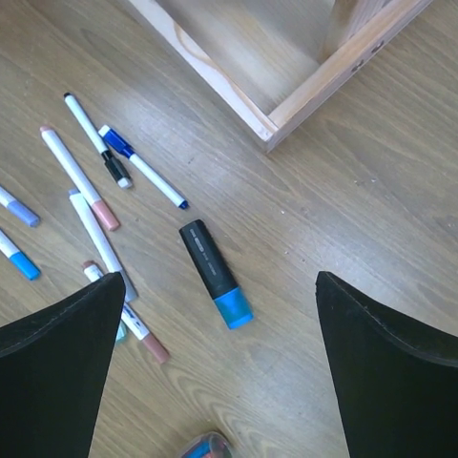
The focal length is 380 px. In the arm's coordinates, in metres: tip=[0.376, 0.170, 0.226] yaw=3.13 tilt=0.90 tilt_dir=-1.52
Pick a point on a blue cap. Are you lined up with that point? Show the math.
Blue cap: at (19, 260)
Spot straight below the gripper: (246, 257)
Error right in the image: about -0.225 m
Error up in the image: about 0.000 m
Image right, in the arm's axes = (cos(yaw), sin(yaw)) = (cos(3.13), sin(3.13)) = (-1.000, 0.012)
Image up, in the arm's axes = (-sin(yaw), cos(yaw)) = (-0.012, -1.000)
Move = error right * image right + error up * image up = -0.225 * (-1.000, 0.012) + 0.000 * (-0.012, -1.000) = (0.225, -0.003) m
New position = tip + move = (0.376, 0.170) + (0.225, -0.003) = (0.601, 0.167) m
Length of the move = sqrt(0.225^2 + (-0.003)^2) = 0.225 m
Lined up (within 0.02 m)? 0.225 >= 0.02, so no
